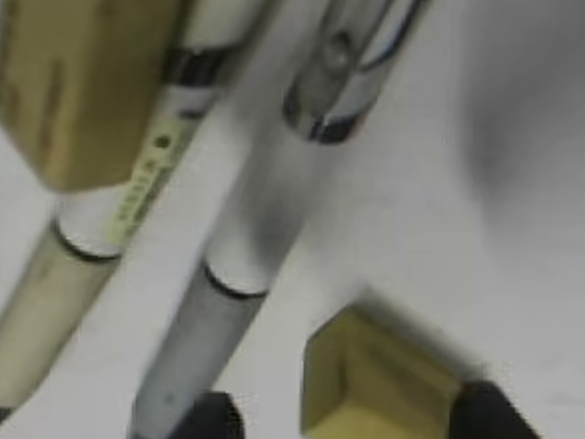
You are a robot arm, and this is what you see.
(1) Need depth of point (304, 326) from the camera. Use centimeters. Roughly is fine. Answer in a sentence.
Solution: From the viewpoint of this photo, point (304, 326) is 17 centimeters away.
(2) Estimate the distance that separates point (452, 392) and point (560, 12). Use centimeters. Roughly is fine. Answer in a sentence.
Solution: Measured in 3D, the distance from point (452, 392) to point (560, 12) is 7 centimeters.
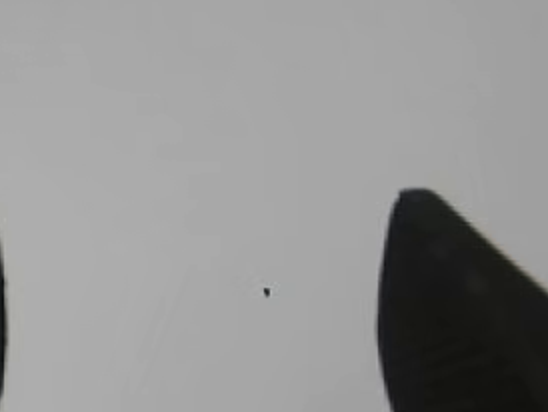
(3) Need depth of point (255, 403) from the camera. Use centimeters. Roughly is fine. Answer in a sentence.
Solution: From the viewpoint of this photo, point (255, 403) is 35 centimeters away.
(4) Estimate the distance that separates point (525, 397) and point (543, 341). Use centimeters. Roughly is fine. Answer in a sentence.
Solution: Measured in 3D, the distance from point (525, 397) to point (543, 341) is 1 centimeter.
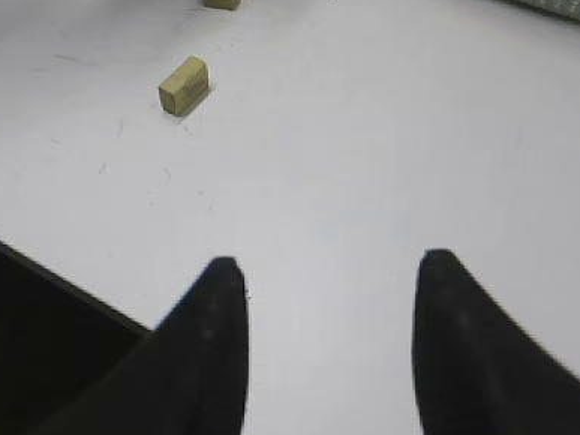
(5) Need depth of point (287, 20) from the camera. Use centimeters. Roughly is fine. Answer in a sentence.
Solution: From the viewpoint of this photo, point (287, 20) is 49 centimeters away.
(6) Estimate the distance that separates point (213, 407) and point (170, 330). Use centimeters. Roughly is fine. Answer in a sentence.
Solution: Measured in 3D, the distance from point (213, 407) to point (170, 330) is 1 centimeter.
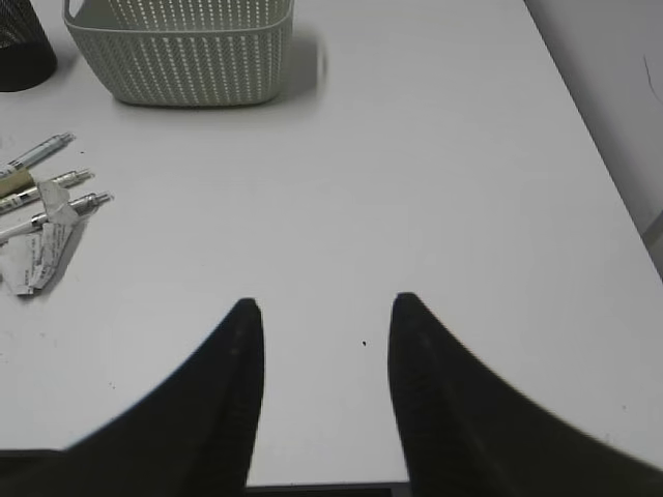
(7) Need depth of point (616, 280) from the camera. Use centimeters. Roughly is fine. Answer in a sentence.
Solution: From the viewpoint of this photo, point (616, 280) is 39 centimeters away.
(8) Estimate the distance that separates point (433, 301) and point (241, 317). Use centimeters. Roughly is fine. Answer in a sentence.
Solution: Measured in 3D, the distance from point (433, 301) to point (241, 317) is 29 centimeters.
